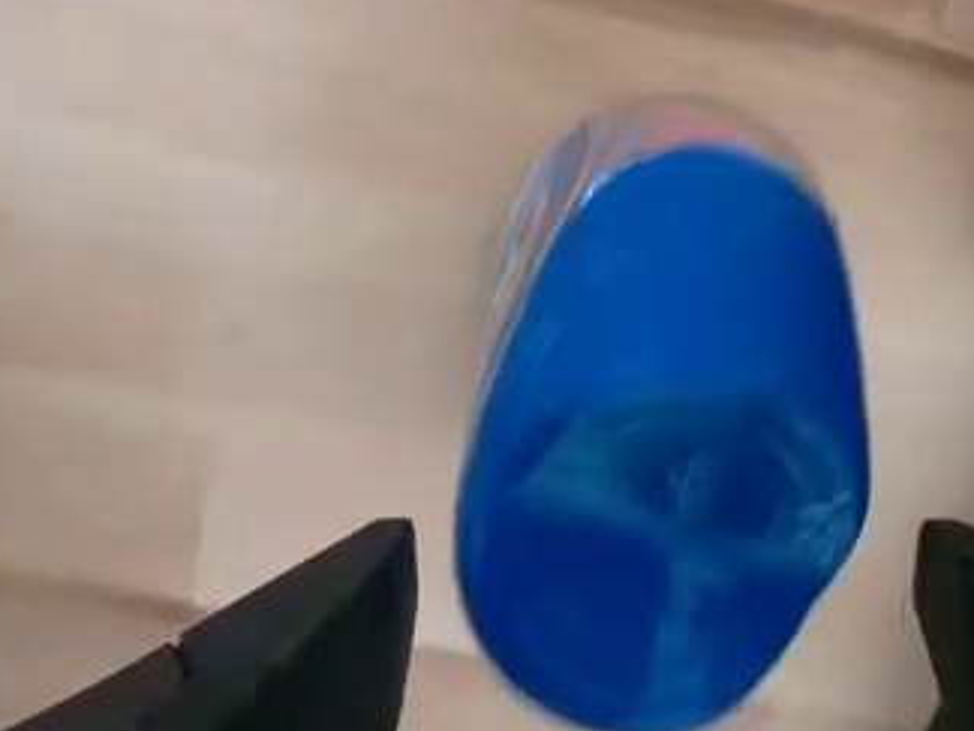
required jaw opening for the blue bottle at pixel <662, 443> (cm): 3.8
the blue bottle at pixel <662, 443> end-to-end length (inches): 2.5
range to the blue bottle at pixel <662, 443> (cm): 8.9
